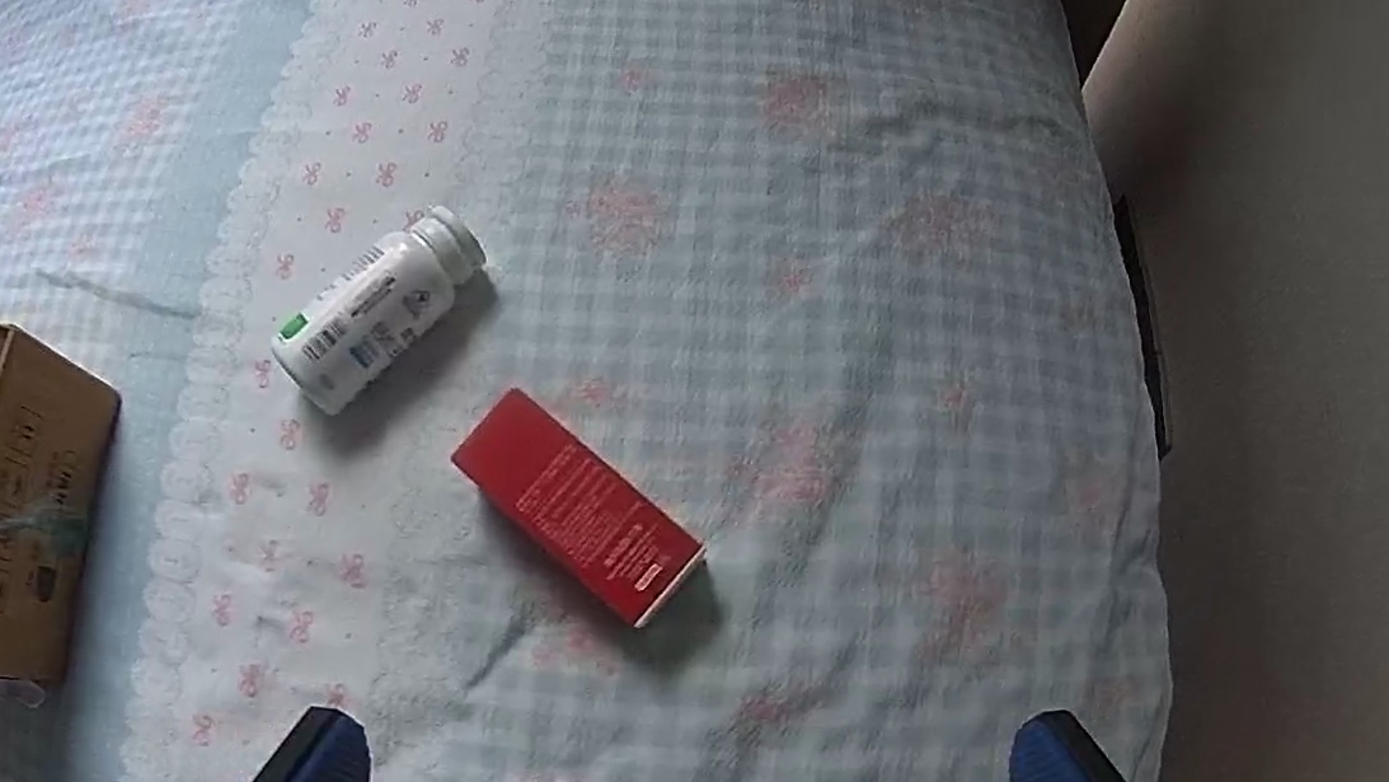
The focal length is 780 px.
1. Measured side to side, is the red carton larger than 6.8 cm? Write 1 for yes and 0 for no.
0
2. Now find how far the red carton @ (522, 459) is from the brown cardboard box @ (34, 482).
Straight line: 25.4 cm.
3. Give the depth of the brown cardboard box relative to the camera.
Somewhere near 28.2 cm.
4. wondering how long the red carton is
Around 10.2 cm long.
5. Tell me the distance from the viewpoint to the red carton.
30.2 cm, roughly.
